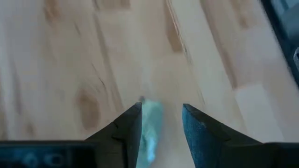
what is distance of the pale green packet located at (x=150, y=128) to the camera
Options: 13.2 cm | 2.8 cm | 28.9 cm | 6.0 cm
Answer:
13.2 cm
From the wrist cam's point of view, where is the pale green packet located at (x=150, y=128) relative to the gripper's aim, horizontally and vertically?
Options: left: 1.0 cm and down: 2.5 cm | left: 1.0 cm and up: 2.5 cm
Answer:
left: 1.0 cm and down: 2.5 cm
